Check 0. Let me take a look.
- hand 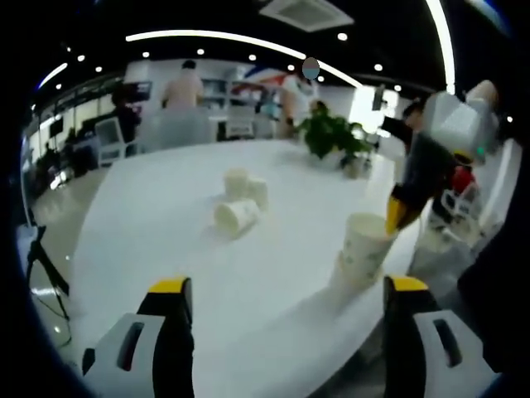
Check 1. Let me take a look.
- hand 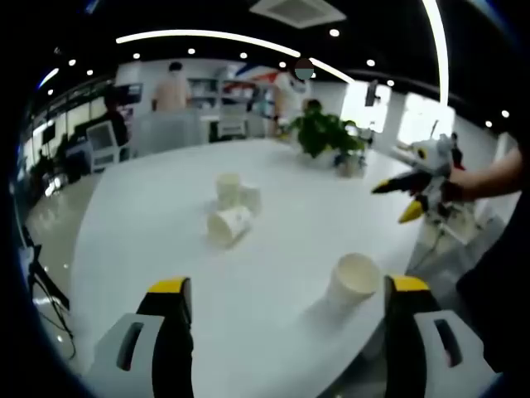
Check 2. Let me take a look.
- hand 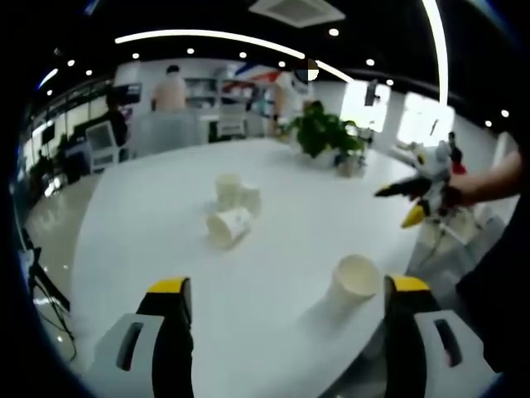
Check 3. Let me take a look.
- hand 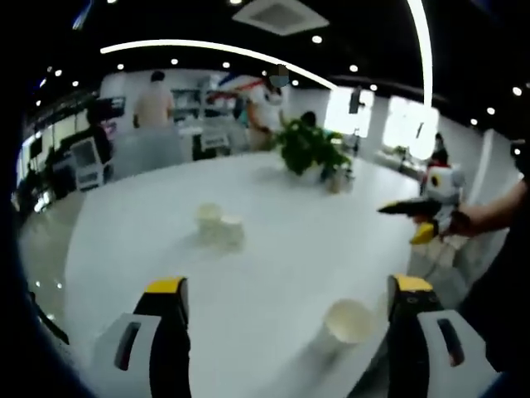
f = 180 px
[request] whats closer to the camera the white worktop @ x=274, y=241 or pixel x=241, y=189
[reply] white worktop @ x=274, y=241
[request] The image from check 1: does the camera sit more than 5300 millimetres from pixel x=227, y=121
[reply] No
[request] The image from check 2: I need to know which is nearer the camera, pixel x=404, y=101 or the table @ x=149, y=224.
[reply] table @ x=149, y=224
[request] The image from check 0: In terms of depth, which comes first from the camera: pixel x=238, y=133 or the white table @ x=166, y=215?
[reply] white table @ x=166, y=215
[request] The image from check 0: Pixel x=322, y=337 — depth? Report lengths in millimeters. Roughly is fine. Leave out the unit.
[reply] 202
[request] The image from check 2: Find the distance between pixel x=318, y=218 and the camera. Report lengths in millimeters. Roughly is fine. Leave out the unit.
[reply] 492
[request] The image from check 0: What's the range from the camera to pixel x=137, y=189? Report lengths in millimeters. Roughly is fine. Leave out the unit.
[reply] 457
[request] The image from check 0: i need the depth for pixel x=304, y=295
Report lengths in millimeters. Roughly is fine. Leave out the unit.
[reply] 269
